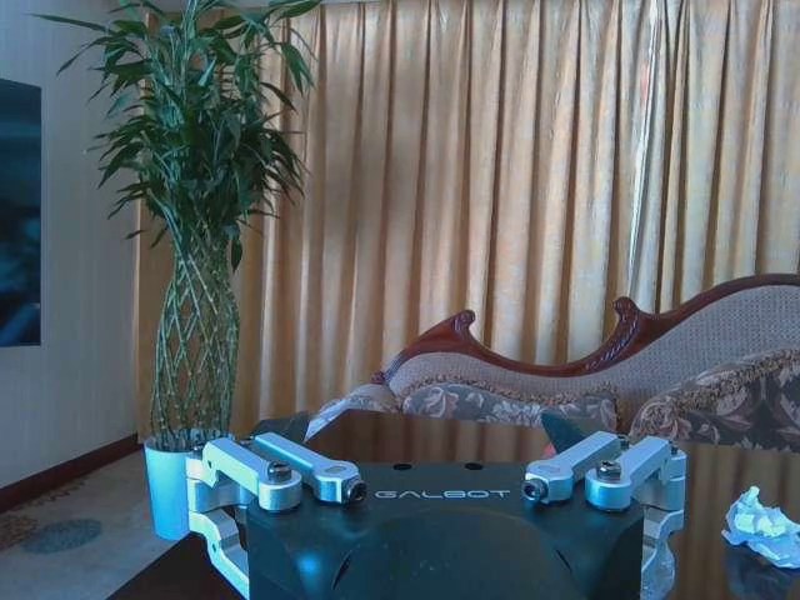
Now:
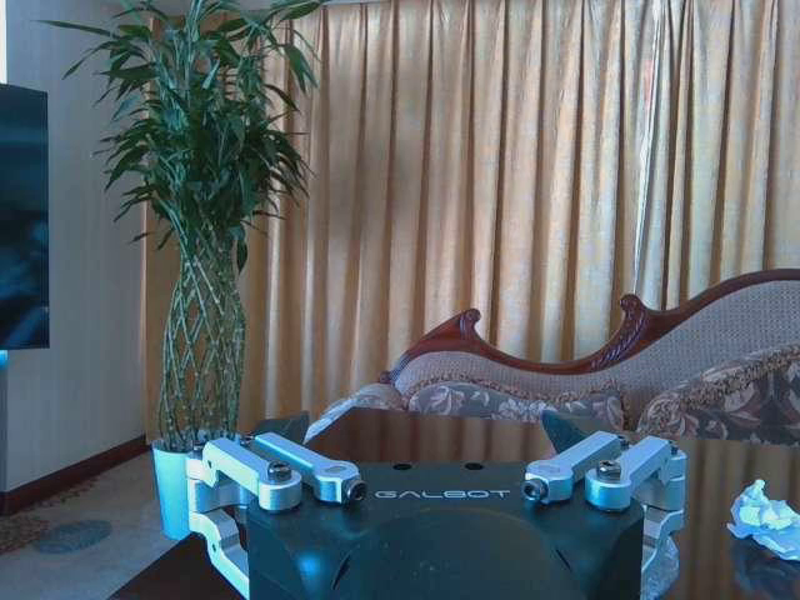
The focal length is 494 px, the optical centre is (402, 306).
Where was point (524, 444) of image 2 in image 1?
[517, 446]
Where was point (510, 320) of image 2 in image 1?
[505, 322]
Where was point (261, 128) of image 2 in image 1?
[258, 126]
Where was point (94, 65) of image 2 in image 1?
[89, 60]
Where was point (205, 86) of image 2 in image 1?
[201, 84]
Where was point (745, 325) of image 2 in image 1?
[738, 329]
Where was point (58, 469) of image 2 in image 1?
[48, 467]
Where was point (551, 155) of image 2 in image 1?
[547, 158]
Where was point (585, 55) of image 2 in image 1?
[582, 58]
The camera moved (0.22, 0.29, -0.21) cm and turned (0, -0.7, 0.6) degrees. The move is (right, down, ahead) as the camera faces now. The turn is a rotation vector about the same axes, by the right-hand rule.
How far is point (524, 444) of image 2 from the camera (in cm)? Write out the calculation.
Same point in image 1: (517, 446)
Lens distortion: small
With the camera's turn undone = (517, 446) rotated by (0, 0.7, -0.6) degrees = (525, 445)
Shift in x = 525 − 524 = 1 px, too small to triangulate
Depth by eye ≈ 59.5 cm
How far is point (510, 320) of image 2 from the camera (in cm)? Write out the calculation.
Same point in image 1: (505, 322)
Lens distortion: small
With the camera's turn undone = (505, 322) rotated by (0, 0.7, -0.6) degrees = (511, 321)
Shift in x = 511 − 510 = 1 px, too small to triangulate
Depth by eye ≈ 229.7 cm
